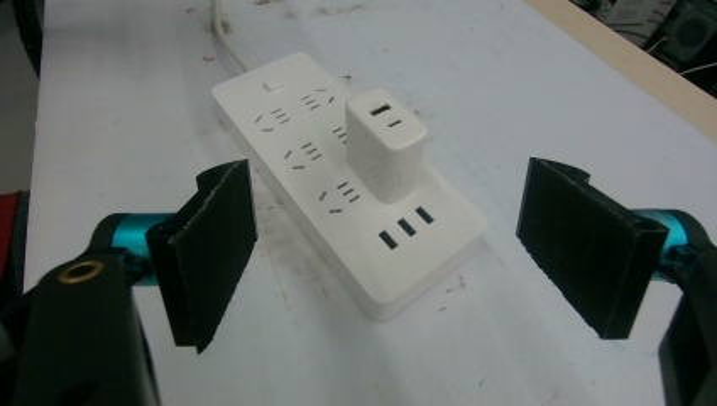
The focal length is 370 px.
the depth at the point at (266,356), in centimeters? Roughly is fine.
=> 20 centimeters, roughly.
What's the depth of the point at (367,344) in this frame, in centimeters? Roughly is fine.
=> Its depth is about 20 centimeters.
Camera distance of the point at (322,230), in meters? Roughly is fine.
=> Looks like 0.21 meters.
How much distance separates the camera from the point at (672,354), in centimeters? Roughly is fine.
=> The point at (672,354) sits about 7 centimeters away.
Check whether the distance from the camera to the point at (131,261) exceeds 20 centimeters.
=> no
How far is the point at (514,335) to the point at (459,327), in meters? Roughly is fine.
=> Close to 0.03 meters.
